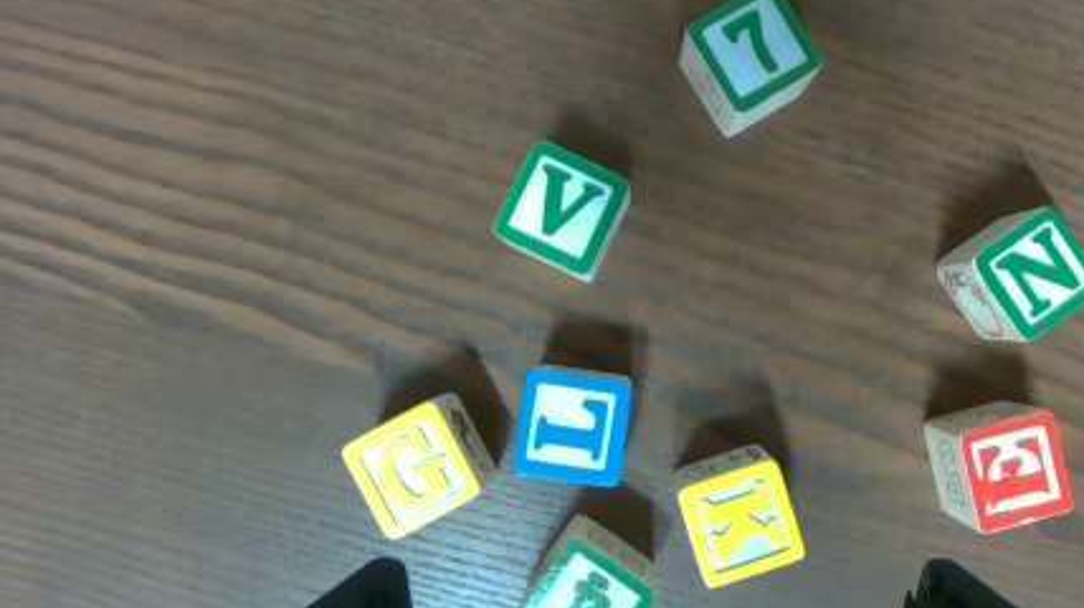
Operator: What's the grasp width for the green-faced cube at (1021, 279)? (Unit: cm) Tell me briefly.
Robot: roughly 3.8 cm
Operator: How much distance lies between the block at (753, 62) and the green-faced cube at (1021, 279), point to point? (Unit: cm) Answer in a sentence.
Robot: I'd say 10.0 cm.
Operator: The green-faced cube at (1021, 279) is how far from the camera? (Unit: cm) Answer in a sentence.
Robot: The green-faced cube at (1021, 279) sits about 23.7 cm away.
